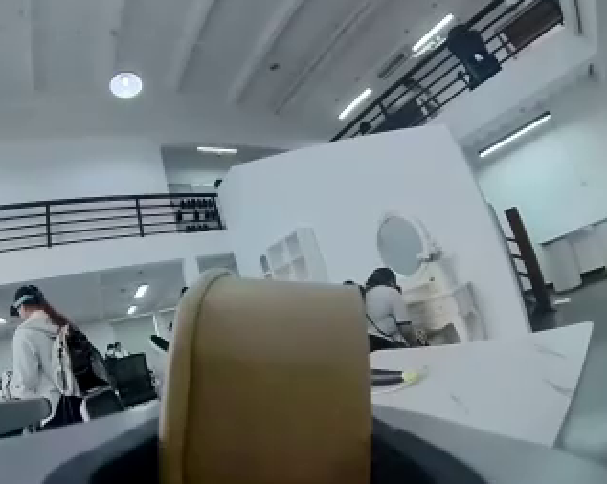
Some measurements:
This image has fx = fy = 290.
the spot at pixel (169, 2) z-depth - 3.76 meters
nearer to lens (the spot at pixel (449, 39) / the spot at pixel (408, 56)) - the spot at pixel (449, 39)
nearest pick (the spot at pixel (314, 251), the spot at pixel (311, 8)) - the spot at pixel (314, 251)
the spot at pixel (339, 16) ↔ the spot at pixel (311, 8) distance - 0.64 meters
